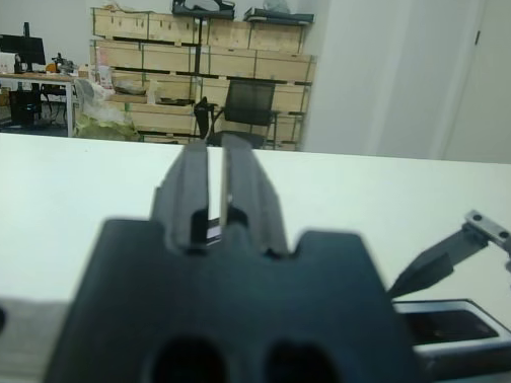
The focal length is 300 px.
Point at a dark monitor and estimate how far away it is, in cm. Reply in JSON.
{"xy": [28, 47], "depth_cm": 347.4}
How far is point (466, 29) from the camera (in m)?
2.31
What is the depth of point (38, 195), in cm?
39.8
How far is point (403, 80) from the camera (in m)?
2.50
